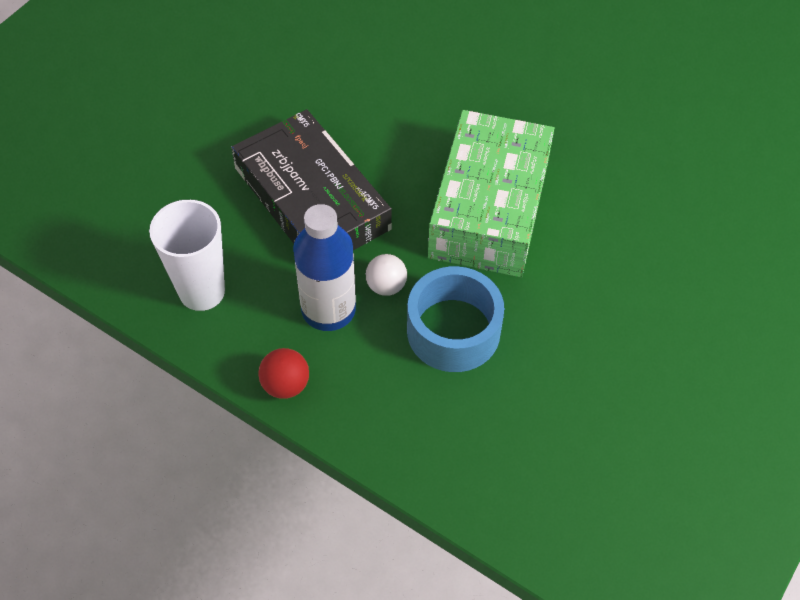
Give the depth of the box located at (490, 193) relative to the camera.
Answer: Close to 1.145 metres.
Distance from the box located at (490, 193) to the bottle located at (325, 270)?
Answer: The distance is about 0.214 metres.
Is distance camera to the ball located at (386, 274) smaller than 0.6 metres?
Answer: No.
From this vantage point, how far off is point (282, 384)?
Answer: That's 1.051 metres.
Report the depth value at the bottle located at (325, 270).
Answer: About 1.036 metres.
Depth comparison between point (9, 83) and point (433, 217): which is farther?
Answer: Point (9, 83).
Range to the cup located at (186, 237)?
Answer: Roughly 1.113 metres from the viewpoint.
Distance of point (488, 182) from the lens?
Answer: Somewhere near 1.153 metres.
